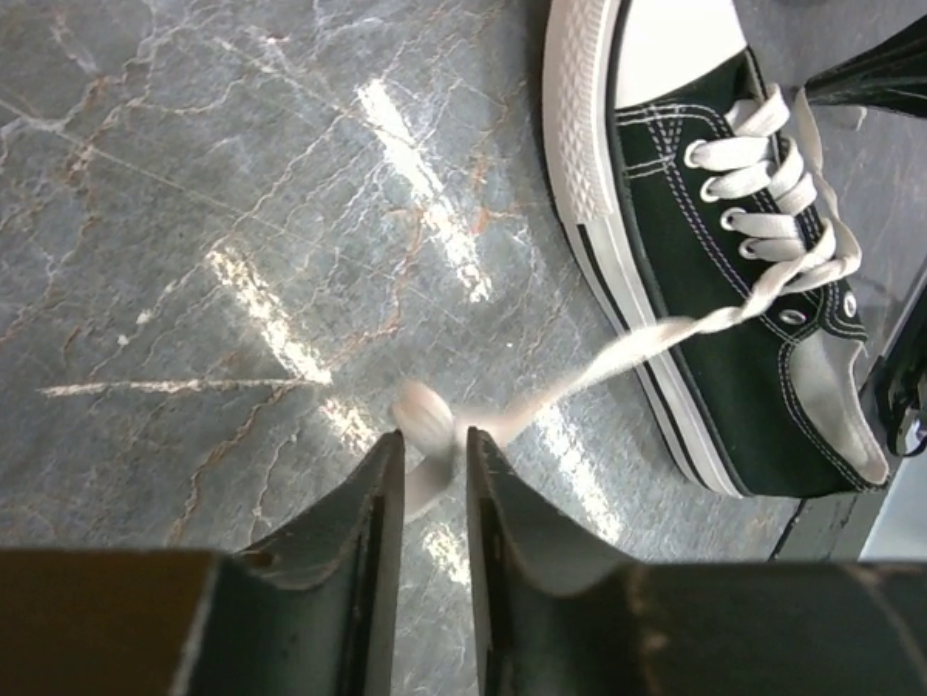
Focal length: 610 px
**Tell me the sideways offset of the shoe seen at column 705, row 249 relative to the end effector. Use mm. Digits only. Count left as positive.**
-103

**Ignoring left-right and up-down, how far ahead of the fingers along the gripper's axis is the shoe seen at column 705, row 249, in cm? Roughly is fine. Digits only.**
10

